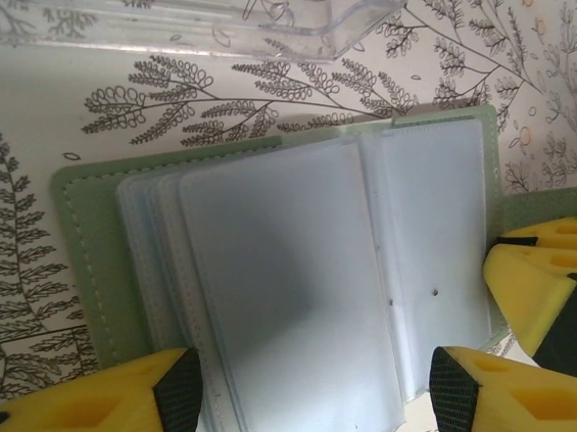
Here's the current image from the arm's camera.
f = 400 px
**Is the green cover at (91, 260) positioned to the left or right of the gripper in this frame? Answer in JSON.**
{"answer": "left"}

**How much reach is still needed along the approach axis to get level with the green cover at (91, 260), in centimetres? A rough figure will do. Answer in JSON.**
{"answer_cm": 1}

